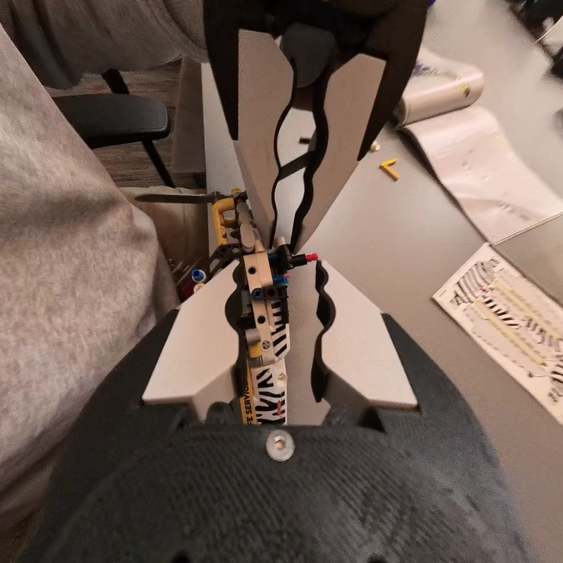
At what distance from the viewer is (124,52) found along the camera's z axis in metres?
0.218

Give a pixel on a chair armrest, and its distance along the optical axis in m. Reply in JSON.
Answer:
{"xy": [115, 118], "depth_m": 0.334}

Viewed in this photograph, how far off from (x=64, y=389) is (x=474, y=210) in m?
0.413

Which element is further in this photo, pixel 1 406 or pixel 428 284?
pixel 428 284

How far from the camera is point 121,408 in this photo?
0.060 meters

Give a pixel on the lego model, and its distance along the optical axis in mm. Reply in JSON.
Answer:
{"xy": [271, 390], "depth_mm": 140}

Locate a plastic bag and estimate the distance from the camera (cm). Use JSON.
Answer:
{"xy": [441, 91], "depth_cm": 30.3}

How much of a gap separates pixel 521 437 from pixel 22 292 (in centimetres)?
38.3

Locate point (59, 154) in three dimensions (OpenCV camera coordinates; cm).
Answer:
(-16.6, -9.5, 17.7)

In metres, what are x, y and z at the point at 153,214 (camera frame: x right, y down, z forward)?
(-0.189, -0.099, 0.349)

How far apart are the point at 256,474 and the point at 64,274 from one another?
0.669ft

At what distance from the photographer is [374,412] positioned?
0.062 m

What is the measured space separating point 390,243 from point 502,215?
5.76 inches

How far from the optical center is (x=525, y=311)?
236 mm

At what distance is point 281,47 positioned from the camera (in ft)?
0.393

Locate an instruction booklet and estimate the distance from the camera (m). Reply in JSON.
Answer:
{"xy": [487, 176], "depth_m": 0.295}

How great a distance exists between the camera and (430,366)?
0.233ft

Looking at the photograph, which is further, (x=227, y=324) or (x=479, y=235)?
(x=479, y=235)

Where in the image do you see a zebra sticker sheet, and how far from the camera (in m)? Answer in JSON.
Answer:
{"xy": [503, 319], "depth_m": 0.232}

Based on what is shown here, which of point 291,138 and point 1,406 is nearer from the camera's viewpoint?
point 1,406

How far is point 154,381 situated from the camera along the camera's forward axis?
0.066 meters

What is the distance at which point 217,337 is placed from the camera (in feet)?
0.262
